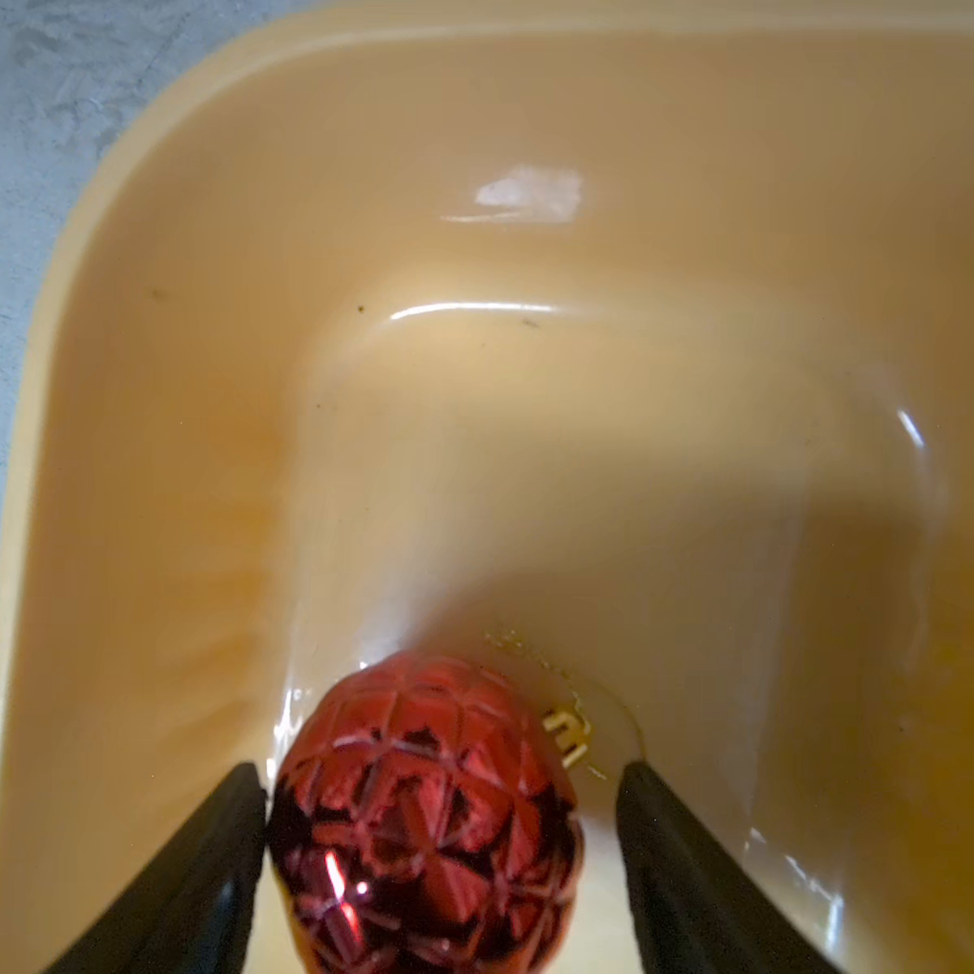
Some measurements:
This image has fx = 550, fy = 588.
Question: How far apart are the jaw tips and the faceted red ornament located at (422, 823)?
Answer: 0.017 meters

